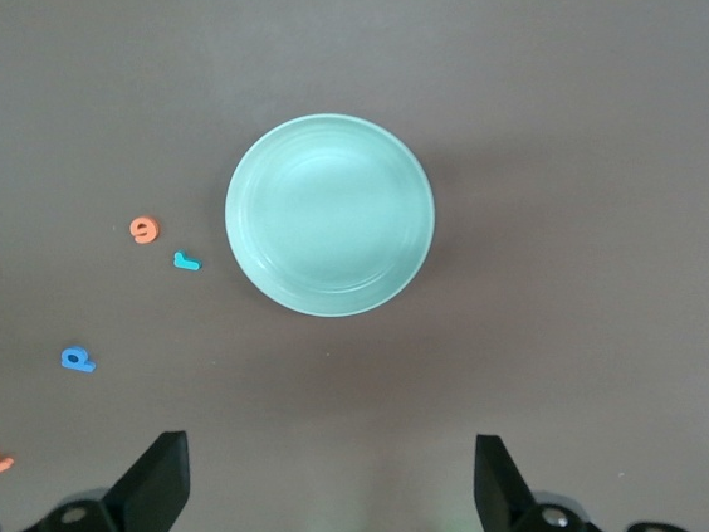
The gap between the jaw tips and the blue plate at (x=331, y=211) is about 34 centimeters.
